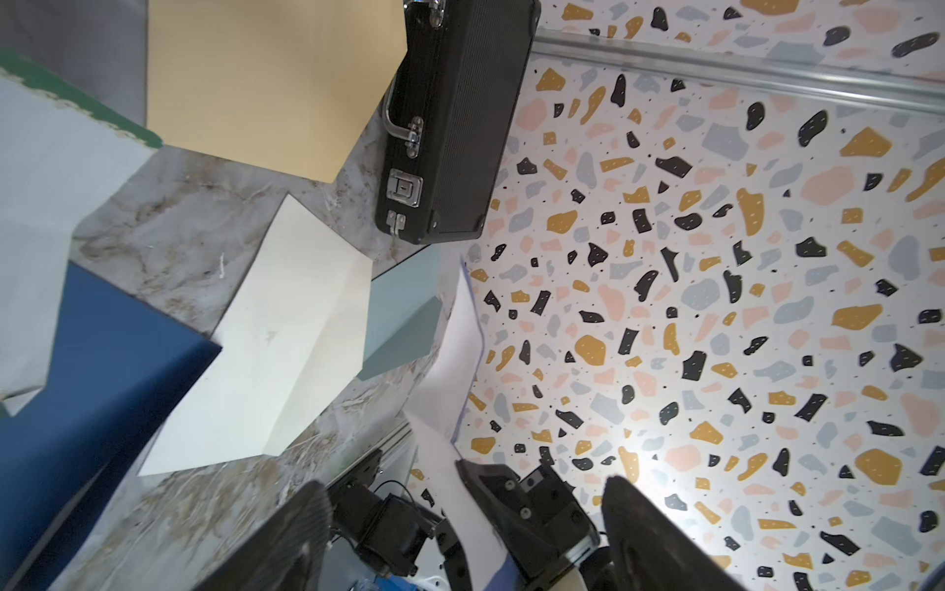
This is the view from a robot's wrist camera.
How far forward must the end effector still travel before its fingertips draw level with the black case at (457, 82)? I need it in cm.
30.0 cm
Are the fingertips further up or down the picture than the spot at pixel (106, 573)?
up
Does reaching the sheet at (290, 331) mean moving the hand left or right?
left
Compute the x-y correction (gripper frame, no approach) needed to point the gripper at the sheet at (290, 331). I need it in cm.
16.6 cm to the left; 7.1 cm down
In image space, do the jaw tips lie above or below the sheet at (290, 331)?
below
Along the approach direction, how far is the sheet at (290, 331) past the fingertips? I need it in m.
0.207 m
